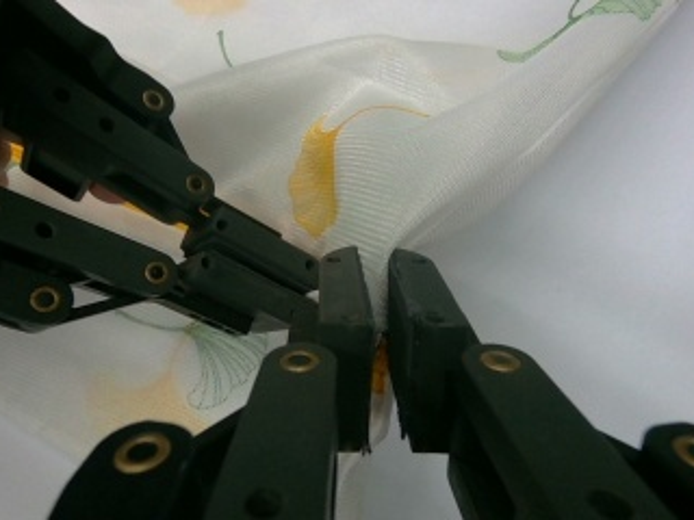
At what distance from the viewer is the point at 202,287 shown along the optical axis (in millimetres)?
110

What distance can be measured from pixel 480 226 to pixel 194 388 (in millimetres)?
118

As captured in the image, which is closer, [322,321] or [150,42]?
[322,321]

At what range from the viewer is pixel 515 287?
6.65 inches

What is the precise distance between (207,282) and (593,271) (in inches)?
5.24

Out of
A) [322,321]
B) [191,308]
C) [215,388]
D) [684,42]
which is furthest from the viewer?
[684,42]

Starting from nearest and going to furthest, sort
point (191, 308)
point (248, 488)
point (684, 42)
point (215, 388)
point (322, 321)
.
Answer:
point (248, 488) < point (322, 321) < point (191, 308) < point (215, 388) < point (684, 42)

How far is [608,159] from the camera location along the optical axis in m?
0.18

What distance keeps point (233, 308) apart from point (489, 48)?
167 mm

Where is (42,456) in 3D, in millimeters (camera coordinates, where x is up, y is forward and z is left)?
(-69, 161, 107)

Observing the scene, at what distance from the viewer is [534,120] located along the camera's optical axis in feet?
0.45

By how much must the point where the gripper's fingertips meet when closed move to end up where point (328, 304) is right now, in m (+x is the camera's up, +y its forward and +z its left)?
(-0.001, -0.032, 0.008)

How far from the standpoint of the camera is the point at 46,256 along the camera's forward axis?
0.296 ft

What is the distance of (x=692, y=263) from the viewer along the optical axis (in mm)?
166

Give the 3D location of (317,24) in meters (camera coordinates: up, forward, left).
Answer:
(0.112, 0.224, 0.014)

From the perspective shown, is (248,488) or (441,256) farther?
(441,256)

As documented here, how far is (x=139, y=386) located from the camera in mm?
166

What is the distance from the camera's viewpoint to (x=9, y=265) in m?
0.09

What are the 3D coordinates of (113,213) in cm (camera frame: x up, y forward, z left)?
(1.8, 18.3, 9.2)

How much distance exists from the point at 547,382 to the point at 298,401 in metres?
0.03

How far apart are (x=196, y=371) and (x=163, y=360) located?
0.051 ft

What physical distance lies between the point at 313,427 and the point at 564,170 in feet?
0.54

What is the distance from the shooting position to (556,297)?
0.545 ft

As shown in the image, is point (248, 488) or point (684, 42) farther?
point (684, 42)

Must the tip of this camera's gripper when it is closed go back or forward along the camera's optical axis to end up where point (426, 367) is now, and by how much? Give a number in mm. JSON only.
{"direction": "back", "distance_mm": 37}

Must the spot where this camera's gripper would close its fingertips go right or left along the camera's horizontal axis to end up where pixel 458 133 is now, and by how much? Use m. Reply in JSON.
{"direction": "right", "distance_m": 0.023}

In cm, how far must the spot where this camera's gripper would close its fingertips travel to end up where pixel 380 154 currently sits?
3.4
